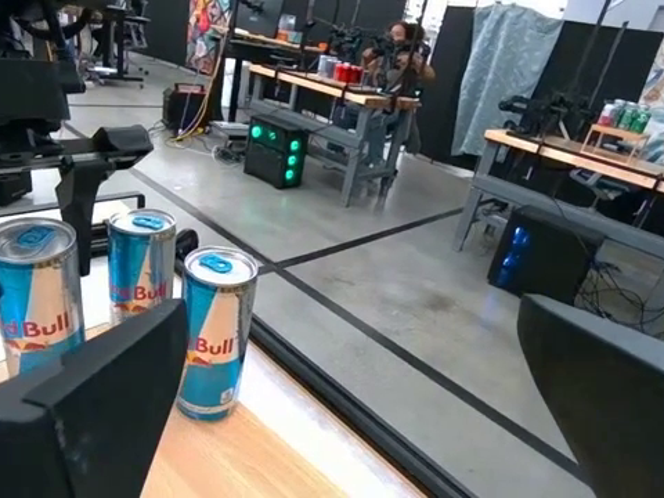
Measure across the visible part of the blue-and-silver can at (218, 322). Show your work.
Real size ≈ 14.1 cm
Endpoints: (213, 420), (222, 247)
Apparent size = √((222 − 213)² + (420 − 247)²) = 173 px
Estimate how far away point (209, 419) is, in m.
0.361
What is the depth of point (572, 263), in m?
2.380
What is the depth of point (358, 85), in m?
3.588
